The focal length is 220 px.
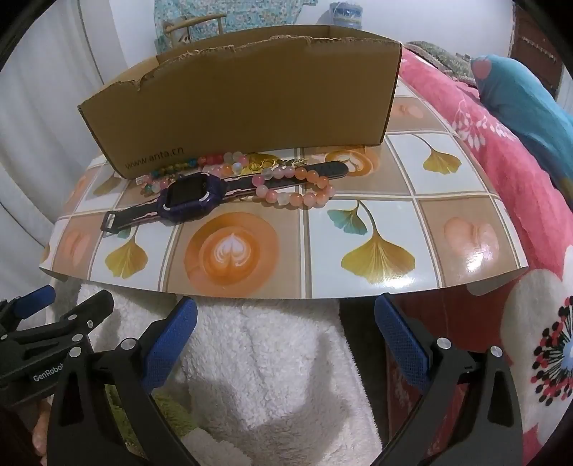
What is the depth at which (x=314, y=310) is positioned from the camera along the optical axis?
13.8 cm

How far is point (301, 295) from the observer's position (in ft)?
0.39

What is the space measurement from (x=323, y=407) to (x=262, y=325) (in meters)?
0.07

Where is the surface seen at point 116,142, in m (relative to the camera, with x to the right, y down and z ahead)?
(-0.156, -0.089, 0.148)

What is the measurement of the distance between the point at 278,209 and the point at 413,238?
9.6cm

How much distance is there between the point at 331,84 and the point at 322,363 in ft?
0.64

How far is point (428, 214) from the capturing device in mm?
140

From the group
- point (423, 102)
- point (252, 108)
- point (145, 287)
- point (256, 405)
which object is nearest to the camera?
point (256, 405)

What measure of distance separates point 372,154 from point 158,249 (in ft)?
0.64

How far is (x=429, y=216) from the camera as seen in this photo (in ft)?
0.46

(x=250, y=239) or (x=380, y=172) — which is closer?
(x=250, y=239)

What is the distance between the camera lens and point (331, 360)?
0.409 feet

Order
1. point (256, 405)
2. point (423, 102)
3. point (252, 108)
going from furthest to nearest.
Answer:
point (423, 102), point (252, 108), point (256, 405)

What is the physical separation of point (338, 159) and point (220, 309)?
14.9 centimetres

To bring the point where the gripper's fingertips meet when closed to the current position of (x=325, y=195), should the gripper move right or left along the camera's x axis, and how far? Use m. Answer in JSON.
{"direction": "right", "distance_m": 0.027}

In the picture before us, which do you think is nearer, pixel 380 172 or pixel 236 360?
pixel 236 360

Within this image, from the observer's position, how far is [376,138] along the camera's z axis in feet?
0.58

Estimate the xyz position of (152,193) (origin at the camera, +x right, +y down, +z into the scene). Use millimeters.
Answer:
(-120, -41, 173)

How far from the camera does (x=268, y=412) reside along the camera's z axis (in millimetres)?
101

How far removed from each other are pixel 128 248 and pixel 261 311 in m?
0.12

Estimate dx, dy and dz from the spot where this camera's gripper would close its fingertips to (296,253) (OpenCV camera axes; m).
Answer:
(0.007, -0.027, 0.004)

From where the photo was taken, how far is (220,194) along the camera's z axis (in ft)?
0.51

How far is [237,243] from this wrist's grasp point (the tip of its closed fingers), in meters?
0.05

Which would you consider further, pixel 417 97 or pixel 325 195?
pixel 417 97

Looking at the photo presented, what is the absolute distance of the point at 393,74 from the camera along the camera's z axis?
12.0cm

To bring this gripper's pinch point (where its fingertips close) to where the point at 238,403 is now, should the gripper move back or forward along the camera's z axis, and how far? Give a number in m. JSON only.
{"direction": "back", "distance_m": 0.027}

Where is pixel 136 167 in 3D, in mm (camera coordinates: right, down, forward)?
(-148, -70, 179)
